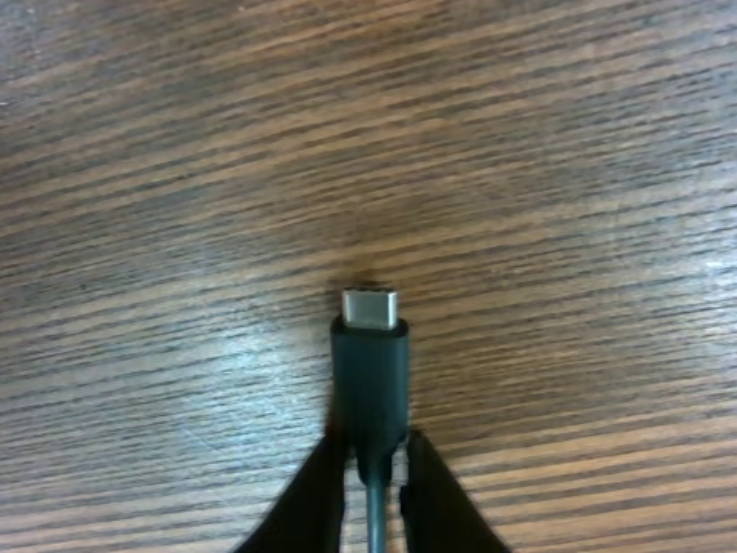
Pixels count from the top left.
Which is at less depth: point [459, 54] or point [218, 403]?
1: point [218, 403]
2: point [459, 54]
2
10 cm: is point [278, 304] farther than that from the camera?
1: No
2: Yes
1
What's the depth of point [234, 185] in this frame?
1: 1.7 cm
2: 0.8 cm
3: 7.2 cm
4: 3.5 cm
3
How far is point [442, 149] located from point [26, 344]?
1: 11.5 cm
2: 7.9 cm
2
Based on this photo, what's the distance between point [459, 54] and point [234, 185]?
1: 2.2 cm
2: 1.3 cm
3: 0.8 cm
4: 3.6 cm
4
